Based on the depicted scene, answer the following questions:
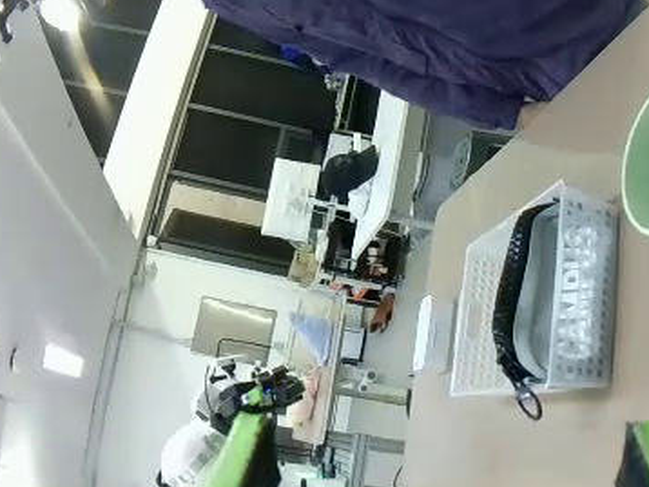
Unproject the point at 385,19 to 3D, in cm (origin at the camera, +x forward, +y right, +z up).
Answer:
(86.4, 7.8, 30.6)

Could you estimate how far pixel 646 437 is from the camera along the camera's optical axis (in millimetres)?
119

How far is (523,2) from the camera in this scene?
777 millimetres

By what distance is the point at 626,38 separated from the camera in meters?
0.736

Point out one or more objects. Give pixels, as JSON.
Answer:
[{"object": "grey fabric pouch", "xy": [541, 286]}, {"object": "white basket", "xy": [472, 308]}]

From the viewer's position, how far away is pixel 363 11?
33.88 inches

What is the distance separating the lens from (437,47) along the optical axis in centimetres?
87.8

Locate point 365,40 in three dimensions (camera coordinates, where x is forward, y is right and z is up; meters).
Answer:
(0.906, 0.054, 0.287)

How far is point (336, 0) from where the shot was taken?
85.5 centimetres

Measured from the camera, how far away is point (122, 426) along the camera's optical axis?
6010 mm

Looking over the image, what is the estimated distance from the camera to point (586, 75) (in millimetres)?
868
